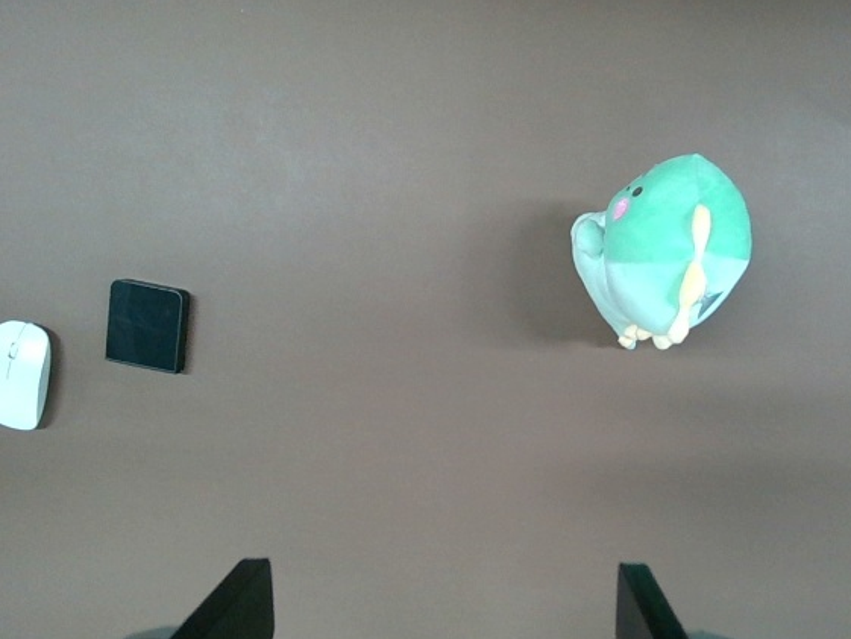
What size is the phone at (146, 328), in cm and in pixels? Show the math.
Physical span ≈ 8.2 cm
Opposite edges: (144, 366), (150, 284)
Apparent span = √((150 − 144)² + (366 − 284)²) = 82 px
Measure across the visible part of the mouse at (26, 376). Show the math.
Physical span ≈ 11.2 cm
Opposite edges: (26, 322), (26, 430)
Apparent span = 430 − 322 = 108 px
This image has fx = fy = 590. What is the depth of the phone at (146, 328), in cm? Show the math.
Distance = focal length × physical span ÷ apparent span = 590 × 8.2 ÷ 82 = 59.0 cm
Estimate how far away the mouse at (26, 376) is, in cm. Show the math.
Distance = focal length × physical span ÷ apparent span = 590 × 11.2 ÷ 108 = 61.2 cm
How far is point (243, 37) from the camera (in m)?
0.54
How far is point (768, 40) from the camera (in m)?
0.53
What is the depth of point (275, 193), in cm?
56.6
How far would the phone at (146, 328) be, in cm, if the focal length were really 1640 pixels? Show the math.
Distance = focal length × physical span ÷ apparent span = 1640 × 8.2 ÷ 82 = 164.0 cm
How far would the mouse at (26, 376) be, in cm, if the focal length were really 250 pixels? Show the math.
Distance = focal length × physical span ÷ apparent span = 250 × 11.2 ÷ 108 = 25.9 cm
